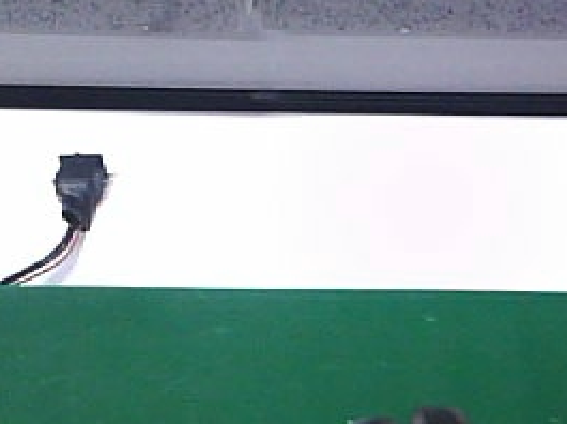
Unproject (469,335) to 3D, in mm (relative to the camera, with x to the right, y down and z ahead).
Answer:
(61, 41, 344)

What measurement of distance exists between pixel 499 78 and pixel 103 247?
0.681ft

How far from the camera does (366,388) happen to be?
1.101 ft

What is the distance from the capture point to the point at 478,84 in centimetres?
52.4

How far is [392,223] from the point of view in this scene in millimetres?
481

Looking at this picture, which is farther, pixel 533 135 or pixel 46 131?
pixel 46 131

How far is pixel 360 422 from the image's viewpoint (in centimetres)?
32.7

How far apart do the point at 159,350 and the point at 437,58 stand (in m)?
0.230

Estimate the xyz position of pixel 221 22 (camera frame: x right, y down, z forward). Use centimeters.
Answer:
(-2.9, -8.8, 49.8)

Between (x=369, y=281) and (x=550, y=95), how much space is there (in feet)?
0.481

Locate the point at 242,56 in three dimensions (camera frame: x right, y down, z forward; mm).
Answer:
(-20, -77, 530)

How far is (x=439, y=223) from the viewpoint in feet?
1.565

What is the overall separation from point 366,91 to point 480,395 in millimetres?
243

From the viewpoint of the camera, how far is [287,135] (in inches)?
20.90

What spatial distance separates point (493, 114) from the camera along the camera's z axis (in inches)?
20.72

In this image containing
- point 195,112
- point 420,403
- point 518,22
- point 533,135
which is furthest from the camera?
point 195,112

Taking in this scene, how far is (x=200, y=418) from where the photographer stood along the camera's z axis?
1.103ft

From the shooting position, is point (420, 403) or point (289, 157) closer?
point (420, 403)

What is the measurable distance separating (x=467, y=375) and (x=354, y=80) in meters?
0.235

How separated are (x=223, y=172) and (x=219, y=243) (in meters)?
0.046

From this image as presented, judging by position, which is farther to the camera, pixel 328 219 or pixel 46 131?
pixel 46 131

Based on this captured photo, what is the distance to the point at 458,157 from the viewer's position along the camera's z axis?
0.507 meters

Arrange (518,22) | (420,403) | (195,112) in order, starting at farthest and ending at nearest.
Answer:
(195,112)
(518,22)
(420,403)
